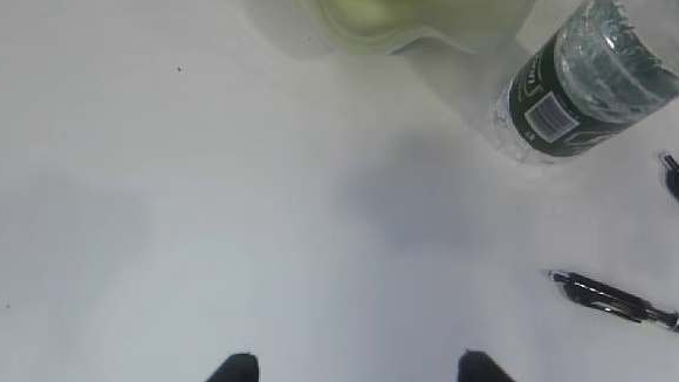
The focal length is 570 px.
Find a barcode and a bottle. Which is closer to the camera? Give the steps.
Barcode: at (547, 115), depth ≈ 29.3 cm
Bottle: at (643, 39), depth ≈ 22.7 cm
Comparison: 22.7 < 29.3
Answer: bottle
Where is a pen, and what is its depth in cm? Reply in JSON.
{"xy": [583, 291], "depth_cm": 33.7}
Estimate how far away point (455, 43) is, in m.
0.300
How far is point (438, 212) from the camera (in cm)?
34.0
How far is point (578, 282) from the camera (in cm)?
33.8
